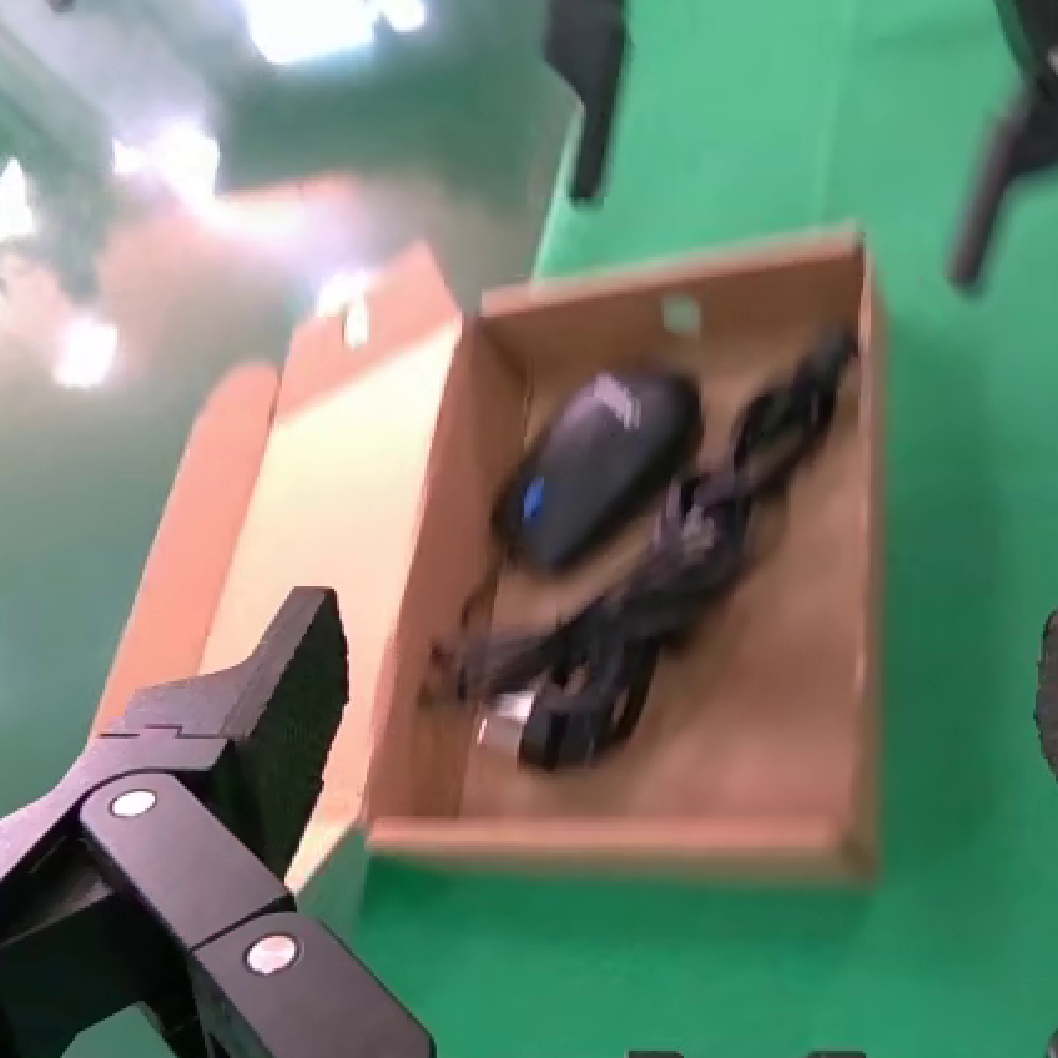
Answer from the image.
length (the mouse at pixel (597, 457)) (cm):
10.5
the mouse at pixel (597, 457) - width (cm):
5.3
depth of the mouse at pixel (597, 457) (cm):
44.4
